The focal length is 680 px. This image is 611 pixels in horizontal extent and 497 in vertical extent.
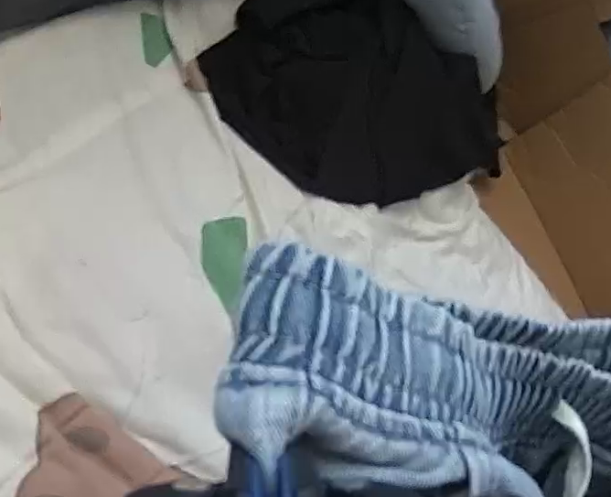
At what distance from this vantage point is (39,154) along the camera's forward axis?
458mm

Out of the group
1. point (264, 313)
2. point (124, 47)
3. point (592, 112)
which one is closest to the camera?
point (264, 313)

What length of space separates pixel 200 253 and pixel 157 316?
62 millimetres

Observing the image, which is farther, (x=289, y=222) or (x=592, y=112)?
(x=592, y=112)

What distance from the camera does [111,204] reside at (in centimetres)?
47.3

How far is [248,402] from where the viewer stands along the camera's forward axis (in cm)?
14.5

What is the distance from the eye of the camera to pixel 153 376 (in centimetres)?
44.0

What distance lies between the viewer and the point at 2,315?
1.299ft

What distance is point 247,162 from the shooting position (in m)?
0.556

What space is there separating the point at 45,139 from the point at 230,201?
0.498 feet

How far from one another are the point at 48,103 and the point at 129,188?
92mm

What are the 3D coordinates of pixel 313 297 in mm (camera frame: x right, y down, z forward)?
(2, 12, 166)

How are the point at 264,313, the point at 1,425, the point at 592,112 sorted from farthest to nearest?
the point at 592,112 > the point at 1,425 > the point at 264,313

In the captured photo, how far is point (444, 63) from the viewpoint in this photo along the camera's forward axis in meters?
0.638

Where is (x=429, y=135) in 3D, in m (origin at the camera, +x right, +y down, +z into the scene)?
(0.117, -0.107, 0.627)

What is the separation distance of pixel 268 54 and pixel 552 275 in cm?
48.8

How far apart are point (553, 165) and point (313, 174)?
434mm

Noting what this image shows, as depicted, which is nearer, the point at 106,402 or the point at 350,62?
the point at 106,402

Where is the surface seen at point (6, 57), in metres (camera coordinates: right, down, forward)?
(-0.227, -0.151, 0.473)

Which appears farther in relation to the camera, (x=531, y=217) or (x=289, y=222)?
(x=531, y=217)

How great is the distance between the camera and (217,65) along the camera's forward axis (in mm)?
579

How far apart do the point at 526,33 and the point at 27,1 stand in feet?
2.015

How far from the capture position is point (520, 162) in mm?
890
